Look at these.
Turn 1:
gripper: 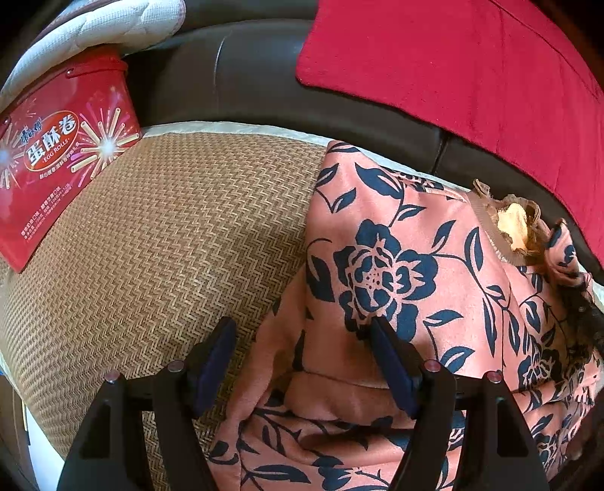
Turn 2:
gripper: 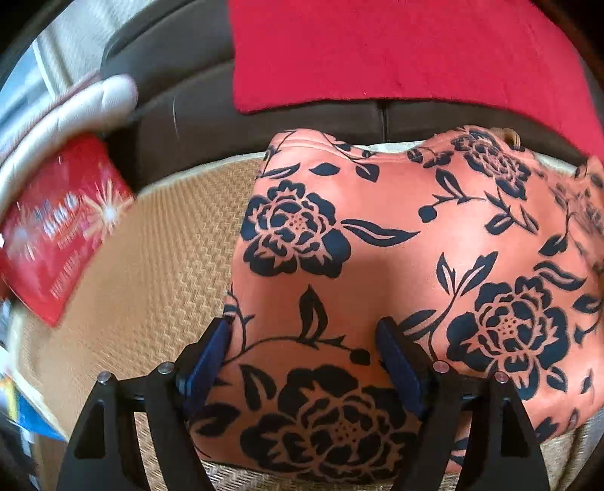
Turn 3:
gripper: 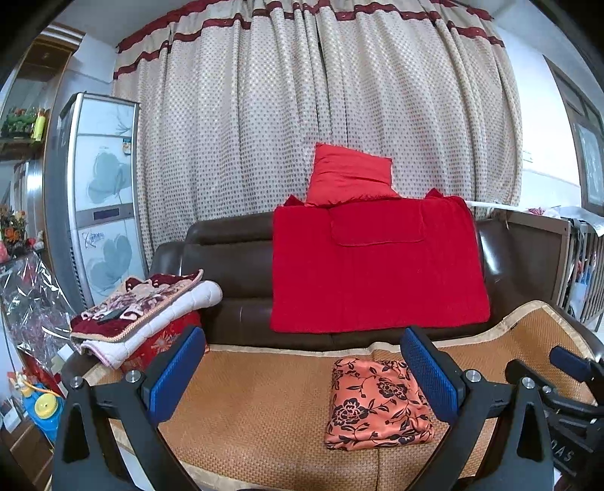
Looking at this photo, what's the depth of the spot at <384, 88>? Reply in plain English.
From the viewpoint of this photo, the spot at <384, 88> is 95.4 centimetres away.

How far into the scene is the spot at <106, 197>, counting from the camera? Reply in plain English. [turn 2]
Along the camera's viewing axis, the spot at <106, 197> is 25.9 centimetres out.

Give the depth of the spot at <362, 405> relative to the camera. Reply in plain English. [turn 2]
The camera's distance to the spot at <362, 405> comes out to 8.4 centimetres.

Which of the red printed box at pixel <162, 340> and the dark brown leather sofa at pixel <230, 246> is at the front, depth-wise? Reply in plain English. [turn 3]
Of the dark brown leather sofa at pixel <230, 246> and the red printed box at pixel <162, 340>, the one nearer the lens is the red printed box.

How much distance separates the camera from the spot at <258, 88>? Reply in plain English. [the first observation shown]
The depth of the spot at <258, 88> is 21.9 centimetres.

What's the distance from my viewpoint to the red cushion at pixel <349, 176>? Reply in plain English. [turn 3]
By my estimate, the red cushion at pixel <349, 176> is 99.8 centimetres from the camera.

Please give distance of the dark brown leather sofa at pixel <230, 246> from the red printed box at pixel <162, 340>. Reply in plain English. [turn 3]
The actual distance between the dark brown leather sofa at pixel <230, 246> and the red printed box at pixel <162, 340> is close to 54.1 centimetres.

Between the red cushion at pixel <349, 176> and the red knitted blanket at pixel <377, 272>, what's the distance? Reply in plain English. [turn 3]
The segment joining the red cushion at pixel <349, 176> and the red knitted blanket at pixel <377, 272> has a length of 46.5 centimetres.

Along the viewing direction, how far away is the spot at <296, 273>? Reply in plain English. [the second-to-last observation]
The depth of the spot at <296, 273> is 12.2 centimetres.

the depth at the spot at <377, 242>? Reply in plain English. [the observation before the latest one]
From where the picture was taken, the spot at <377, 242> is about 12.4 centimetres away.

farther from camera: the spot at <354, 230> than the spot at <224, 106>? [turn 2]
no

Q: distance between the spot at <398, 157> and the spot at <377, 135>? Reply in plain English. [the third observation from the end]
Going straight from the spot at <398, 157> to the spot at <377, 135> covers 4.2 centimetres.

